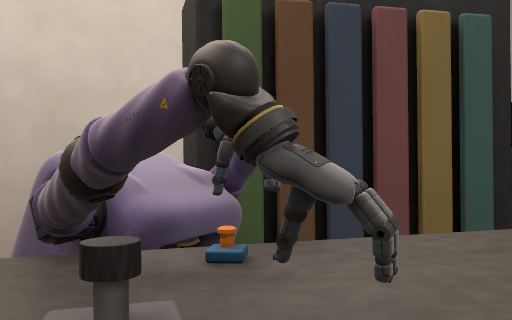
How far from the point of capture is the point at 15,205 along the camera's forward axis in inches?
127.66

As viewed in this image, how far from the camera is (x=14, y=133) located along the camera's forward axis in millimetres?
3242

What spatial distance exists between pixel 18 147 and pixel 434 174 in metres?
2.740

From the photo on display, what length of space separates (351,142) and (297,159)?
49.34 inches

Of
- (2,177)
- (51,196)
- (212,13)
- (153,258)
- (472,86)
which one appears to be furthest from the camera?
(2,177)

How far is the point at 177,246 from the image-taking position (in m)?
1.051

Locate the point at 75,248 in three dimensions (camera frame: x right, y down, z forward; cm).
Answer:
(-37.3, 18.3, 98.3)

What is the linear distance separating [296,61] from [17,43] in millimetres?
2471

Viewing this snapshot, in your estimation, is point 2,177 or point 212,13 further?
point 2,177

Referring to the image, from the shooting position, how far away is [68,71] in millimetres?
3331

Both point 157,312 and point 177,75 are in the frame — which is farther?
point 177,75

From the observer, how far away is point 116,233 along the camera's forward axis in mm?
923

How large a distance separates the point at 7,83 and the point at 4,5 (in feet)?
1.737

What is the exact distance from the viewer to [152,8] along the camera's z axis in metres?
3.480

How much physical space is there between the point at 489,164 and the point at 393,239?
1.557 metres

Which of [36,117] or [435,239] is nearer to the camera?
[435,239]

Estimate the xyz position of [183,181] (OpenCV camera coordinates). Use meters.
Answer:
(-0.175, 0.052, 1.150)

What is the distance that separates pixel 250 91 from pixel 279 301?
0.249 m

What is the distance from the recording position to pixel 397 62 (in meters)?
1.680

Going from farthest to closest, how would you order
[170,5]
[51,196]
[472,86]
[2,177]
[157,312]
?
[170,5]
[2,177]
[472,86]
[51,196]
[157,312]

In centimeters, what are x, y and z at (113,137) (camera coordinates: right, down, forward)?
(-15.8, -2.5, 52.8)

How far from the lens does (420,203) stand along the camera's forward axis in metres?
1.720

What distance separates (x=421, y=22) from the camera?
1710 mm
